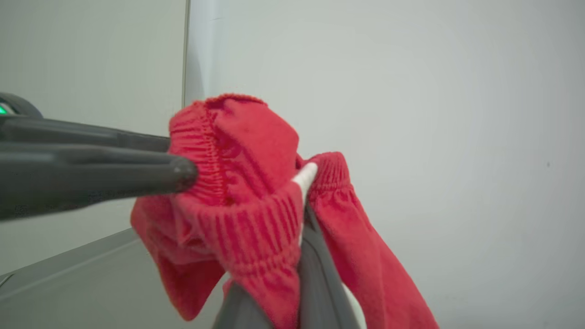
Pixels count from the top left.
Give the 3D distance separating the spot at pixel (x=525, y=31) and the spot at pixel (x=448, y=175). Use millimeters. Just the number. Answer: 314
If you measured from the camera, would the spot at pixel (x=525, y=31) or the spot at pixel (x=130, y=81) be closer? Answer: spot at pixel (x=525, y=31)
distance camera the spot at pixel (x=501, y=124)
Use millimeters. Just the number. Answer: 451
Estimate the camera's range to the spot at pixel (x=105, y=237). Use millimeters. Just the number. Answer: 684
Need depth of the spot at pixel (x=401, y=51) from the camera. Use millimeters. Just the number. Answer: 525
